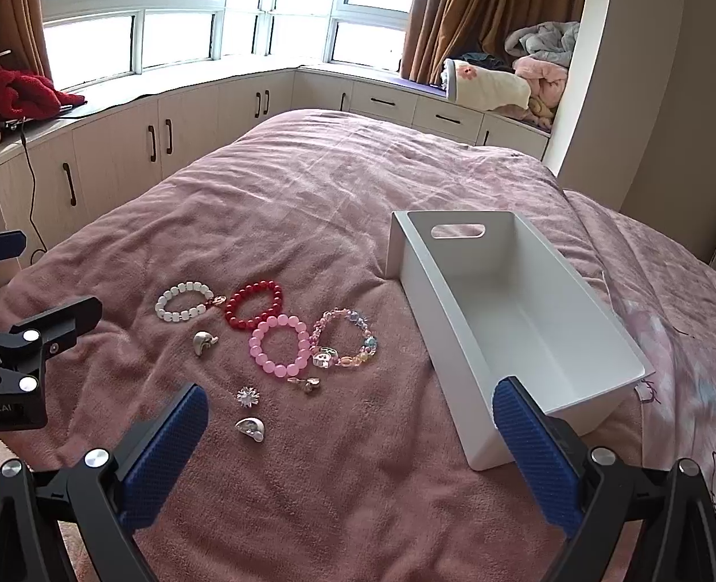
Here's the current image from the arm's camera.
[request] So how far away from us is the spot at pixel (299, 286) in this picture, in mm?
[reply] roughly 426 millimetres
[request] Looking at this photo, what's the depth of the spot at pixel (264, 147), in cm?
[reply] roughly 71 centimetres
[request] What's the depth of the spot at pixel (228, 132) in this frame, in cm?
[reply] roughly 136 centimetres
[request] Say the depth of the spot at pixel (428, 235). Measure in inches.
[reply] roughly 18 inches
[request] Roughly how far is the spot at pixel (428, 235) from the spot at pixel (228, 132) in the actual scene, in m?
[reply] roughly 1.29 metres
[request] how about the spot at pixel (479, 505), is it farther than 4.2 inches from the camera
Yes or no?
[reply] yes
